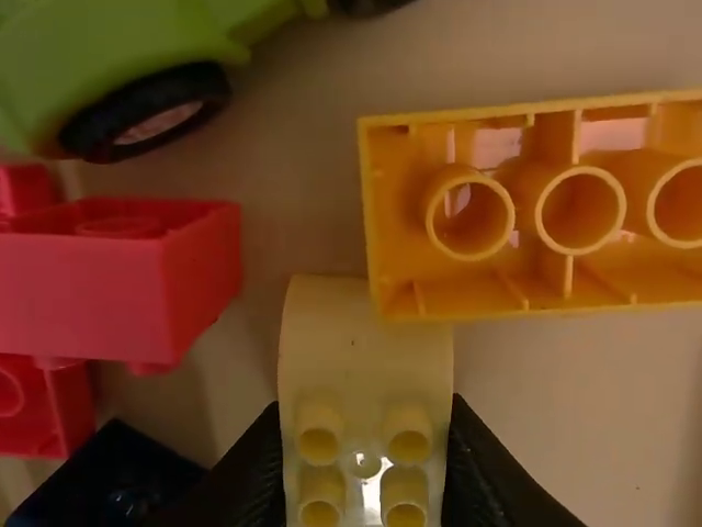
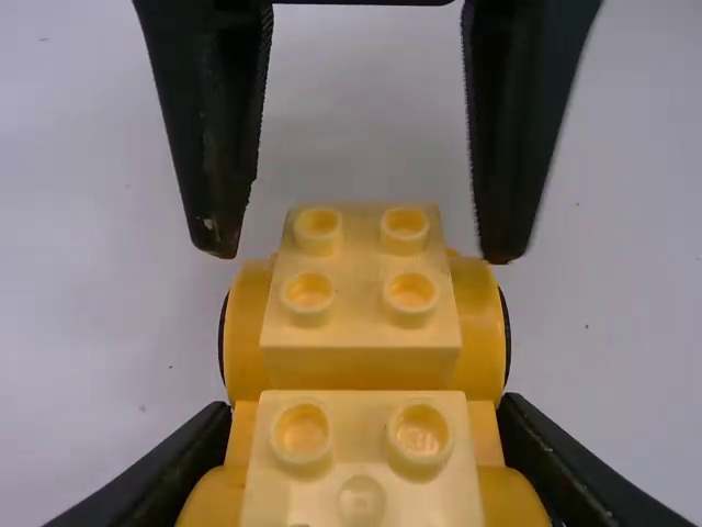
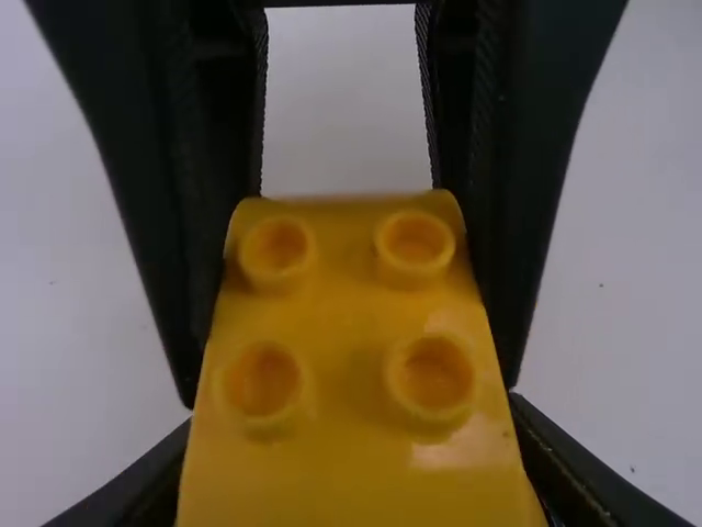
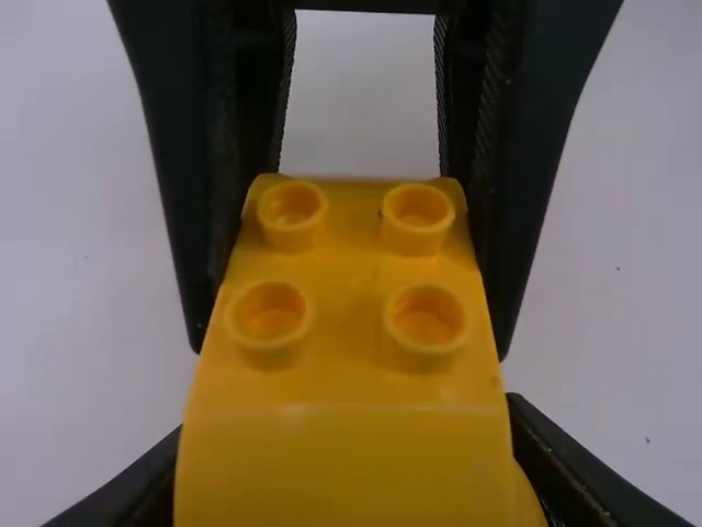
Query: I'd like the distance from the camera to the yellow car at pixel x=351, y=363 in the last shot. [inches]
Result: The camera sees the yellow car at pixel x=351, y=363 in the last shot at a depth of 1.9 inches.
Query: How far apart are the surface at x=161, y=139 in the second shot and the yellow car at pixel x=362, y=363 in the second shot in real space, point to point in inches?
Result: Measured point to point, the surface at x=161, y=139 in the second shot and the yellow car at pixel x=362, y=363 in the second shot are 6.0 inches apart.
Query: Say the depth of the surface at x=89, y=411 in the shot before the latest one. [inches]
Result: Looking through the camera, the surface at x=89, y=411 in the shot before the latest one is about 4.1 inches away.
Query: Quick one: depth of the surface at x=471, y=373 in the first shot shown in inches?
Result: The surface at x=471, y=373 in the first shot shown is at a depth of 3.9 inches.
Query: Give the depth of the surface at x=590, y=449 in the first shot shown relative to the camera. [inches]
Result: From where the picture was taken, the surface at x=590, y=449 in the first shot shown is about 4.0 inches away.
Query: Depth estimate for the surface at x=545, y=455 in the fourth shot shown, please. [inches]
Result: The surface at x=545, y=455 in the fourth shot shown appears at a camera distance of 2.6 inches.
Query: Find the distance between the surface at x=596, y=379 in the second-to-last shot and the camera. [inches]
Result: The estimated depth of the surface at x=596, y=379 in the second-to-last shot from the camera is 4.2 inches.
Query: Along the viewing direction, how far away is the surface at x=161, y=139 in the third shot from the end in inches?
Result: The camera sees the surface at x=161, y=139 in the third shot from the end at a depth of 7.0 inches.
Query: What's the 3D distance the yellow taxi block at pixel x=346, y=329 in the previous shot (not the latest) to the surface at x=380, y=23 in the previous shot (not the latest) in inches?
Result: The distance separating the yellow taxi block at pixel x=346, y=329 in the previous shot (not the latest) and the surface at x=380, y=23 in the previous shot (not the latest) is roughly 8.7 inches.
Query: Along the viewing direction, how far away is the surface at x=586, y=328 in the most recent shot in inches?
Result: The surface at x=586, y=328 in the most recent shot appears at a camera distance of 4.5 inches.
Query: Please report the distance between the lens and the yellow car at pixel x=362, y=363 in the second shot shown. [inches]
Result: The distance between the lens and the yellow car at pixel x=362, y=363 in the second shot shown is 2.9 inches.
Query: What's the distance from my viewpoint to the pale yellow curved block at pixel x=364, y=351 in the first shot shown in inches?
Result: Seen from the camera, the pale yellow curved block at pixel x=364, y=351 in the first shot shown lies at a depth of 3.0 inches.
